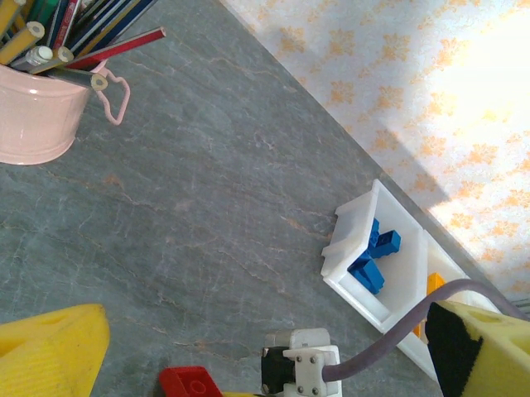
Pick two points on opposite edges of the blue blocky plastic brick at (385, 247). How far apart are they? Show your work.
True size ≈ 3.4 cm
Edges: (382, 234), (388, 255)
Apparent size = √((388 − 382)² + (255 − 234)²) = 22 px
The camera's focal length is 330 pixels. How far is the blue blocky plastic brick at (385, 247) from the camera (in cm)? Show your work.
Depth = focal length × true size / apparent size = 330 × 3.4 / 22 = 51.0 cm
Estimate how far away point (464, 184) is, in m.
0.707
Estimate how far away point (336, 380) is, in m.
0.177
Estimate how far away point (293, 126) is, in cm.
56.2
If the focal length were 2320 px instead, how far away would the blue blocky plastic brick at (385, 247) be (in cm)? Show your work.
Depth = focal length × true size / apparent size = 2320 × 3.4 / 22 = 358.5 cm
